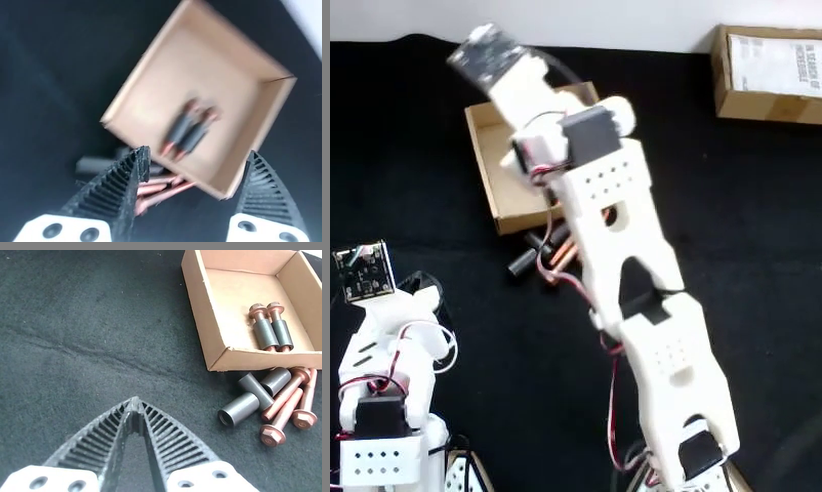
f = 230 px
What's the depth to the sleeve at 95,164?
242mm
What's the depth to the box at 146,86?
264mm
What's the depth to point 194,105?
270mm
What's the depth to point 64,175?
252mm
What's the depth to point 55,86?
256mm
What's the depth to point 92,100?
261mm
